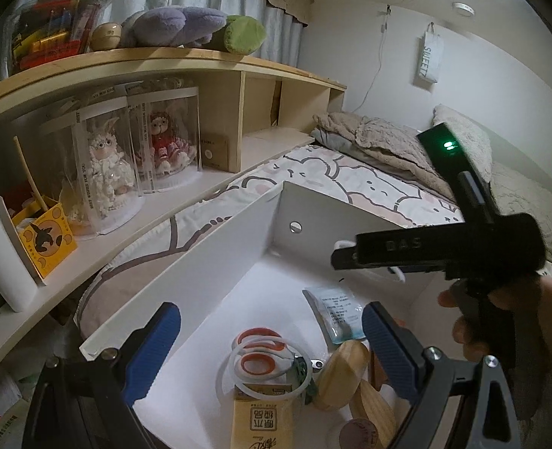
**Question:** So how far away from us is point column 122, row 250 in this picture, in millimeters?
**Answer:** Roughly 312 mm

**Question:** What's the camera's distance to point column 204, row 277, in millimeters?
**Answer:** Roughly 214 mm

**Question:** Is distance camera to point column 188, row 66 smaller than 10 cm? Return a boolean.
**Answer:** False

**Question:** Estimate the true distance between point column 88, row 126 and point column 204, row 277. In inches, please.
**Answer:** Roughly 12.3 in

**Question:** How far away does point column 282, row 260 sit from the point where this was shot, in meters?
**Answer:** Roughly 0.357 m

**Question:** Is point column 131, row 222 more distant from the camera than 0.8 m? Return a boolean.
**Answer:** False

